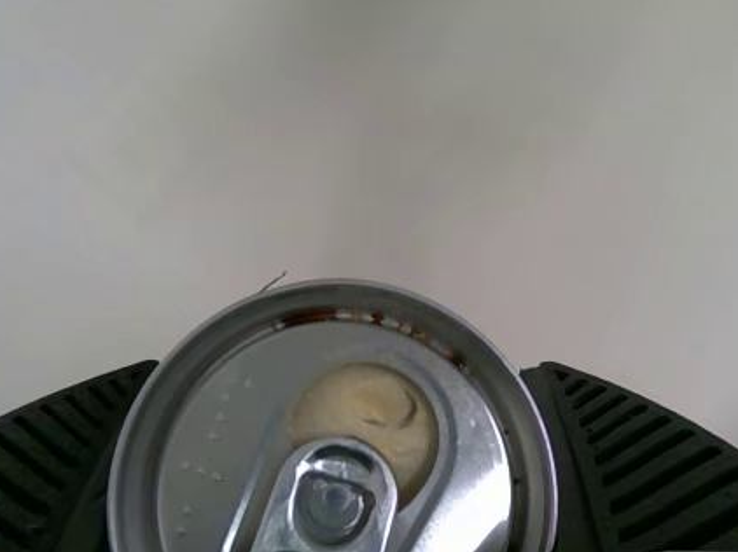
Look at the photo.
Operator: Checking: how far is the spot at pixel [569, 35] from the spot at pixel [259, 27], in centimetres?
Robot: roughly 14.7 centimetres
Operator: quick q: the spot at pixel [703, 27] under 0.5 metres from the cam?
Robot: yes
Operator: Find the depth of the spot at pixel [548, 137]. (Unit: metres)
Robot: Somewhere near 0.306 metres.
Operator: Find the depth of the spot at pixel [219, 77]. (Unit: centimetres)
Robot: The spot at pixel [219, 77] sits about 33.4 centimetres away.
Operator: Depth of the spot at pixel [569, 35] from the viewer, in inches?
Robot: Estimated at 12.5 inches.
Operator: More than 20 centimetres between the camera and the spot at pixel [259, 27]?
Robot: yes
